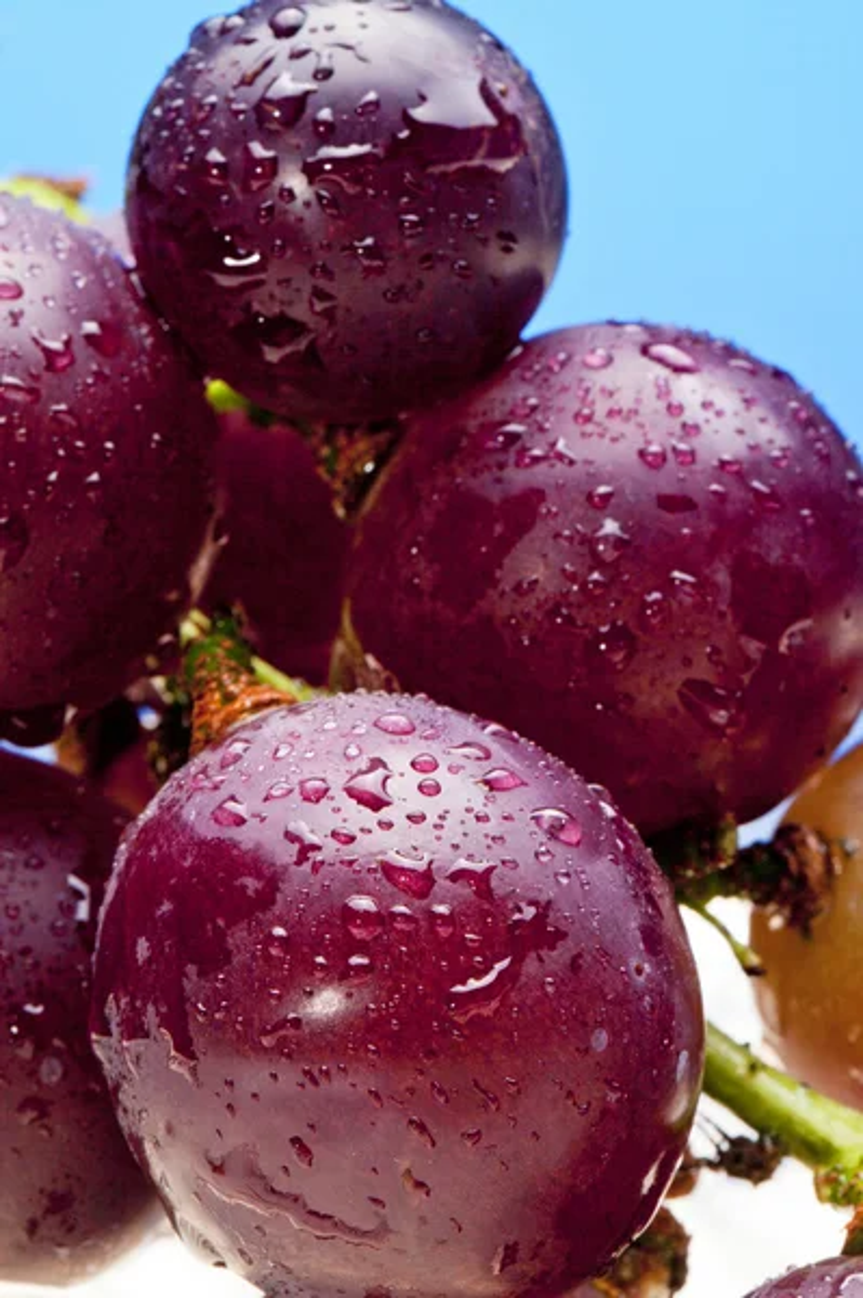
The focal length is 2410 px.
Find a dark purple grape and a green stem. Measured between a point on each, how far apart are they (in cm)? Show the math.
Dark purple grape: pixel (280, 546), depth ≈ 11.0 cm
Green stem: pixel (727, 935), depth ≈ 9.2 cm
Gap across the image ≈ 2.4 cm
Depth gap = 11.0 − 9.2 = 1.8 cm
Straight-line distance = √(gap across the image² + depth gap²) = √(2.4² + 1.8²) = 3.0 cm
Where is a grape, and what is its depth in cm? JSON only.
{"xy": [396, 1007], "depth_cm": 7.4}
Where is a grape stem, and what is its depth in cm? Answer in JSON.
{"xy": [751, 868], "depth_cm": 9.5}
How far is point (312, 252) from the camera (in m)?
0.086
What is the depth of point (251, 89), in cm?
8.7
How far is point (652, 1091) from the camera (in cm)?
7.6
